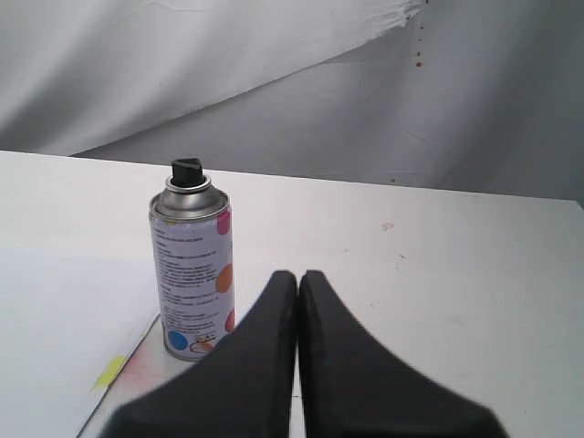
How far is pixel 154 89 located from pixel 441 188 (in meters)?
0.642

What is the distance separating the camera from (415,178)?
3.201ft

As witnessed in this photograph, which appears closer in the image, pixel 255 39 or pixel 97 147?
pixel 255 39

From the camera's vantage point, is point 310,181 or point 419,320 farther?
point 310,181

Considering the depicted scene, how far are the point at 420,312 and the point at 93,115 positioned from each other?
831 millimetres

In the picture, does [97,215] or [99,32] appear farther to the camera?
[99,32]

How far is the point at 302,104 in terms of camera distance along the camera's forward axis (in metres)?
0.932

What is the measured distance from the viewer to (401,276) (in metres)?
0.483

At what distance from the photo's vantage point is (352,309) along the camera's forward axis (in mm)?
433

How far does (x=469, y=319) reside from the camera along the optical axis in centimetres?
42.5

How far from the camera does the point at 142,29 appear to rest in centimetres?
89.4

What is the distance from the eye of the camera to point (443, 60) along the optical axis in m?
0.864

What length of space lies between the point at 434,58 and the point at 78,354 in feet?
2.543

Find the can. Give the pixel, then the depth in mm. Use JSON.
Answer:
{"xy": [192, 265], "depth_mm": 333}

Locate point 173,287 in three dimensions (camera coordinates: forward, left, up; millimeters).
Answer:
(344, 90, -66)

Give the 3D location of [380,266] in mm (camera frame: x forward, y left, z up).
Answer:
(497, -98, -73)

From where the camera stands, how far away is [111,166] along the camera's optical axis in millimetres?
728

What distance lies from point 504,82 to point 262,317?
911 mm
